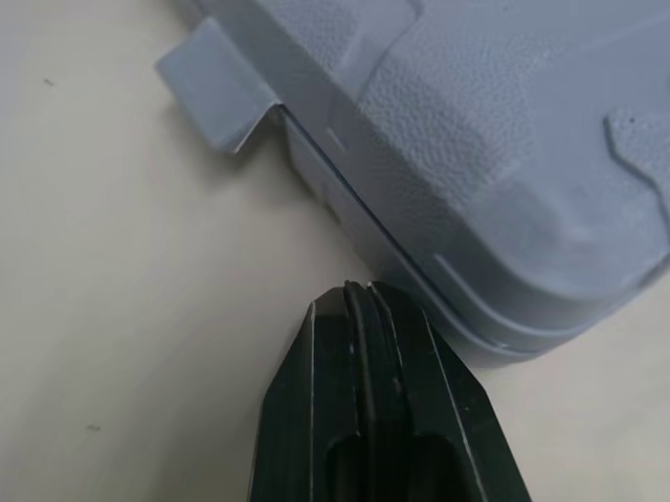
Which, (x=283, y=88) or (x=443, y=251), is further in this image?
(x=283, y=88)

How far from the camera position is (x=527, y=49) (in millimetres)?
67

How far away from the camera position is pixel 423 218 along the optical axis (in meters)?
0.064

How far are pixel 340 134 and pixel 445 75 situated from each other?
0.021m

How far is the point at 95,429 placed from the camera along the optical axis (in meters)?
0.089

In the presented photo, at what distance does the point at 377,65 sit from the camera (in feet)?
0.214

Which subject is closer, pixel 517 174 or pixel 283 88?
pixel 517 174

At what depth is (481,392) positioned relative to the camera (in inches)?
2.41

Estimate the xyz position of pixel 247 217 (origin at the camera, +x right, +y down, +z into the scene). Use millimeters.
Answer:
(-23, -11, 110)

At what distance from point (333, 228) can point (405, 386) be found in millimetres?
57

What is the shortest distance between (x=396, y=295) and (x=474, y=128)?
0.031m

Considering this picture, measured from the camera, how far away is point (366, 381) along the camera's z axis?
0.060 metres

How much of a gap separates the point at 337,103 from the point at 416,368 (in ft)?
0.152

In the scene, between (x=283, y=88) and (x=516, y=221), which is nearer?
(x=516, y=221)

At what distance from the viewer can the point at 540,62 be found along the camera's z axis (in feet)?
0.216

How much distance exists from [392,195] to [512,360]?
0.130 ft

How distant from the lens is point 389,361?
6.3 cm

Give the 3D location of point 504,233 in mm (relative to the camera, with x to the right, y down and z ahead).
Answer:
(24, -3, 58)

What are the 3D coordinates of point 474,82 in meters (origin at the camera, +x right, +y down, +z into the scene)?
(0.022, -0.027, 0.064)

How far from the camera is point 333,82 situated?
7.0cm
